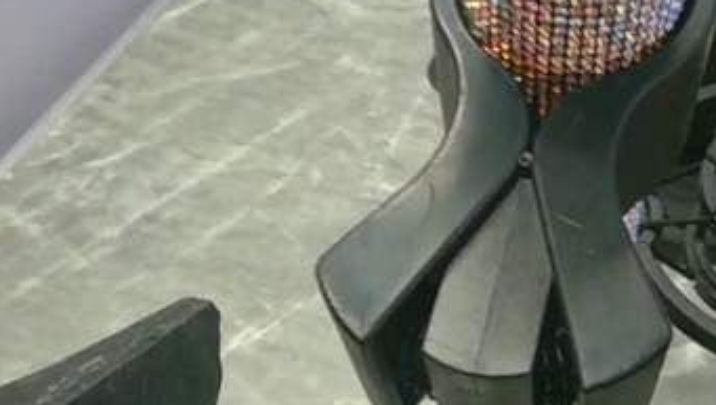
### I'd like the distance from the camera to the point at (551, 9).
approximately 13.9 centimeters

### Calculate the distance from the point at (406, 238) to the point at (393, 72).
approximately 42.4 centimeters

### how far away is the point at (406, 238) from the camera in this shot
approximately 14.6 centimeters

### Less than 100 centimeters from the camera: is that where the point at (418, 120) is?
yes

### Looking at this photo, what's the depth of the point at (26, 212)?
approximately 54.0 centimeters

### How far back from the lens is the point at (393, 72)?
approximately 56.2 centimeters

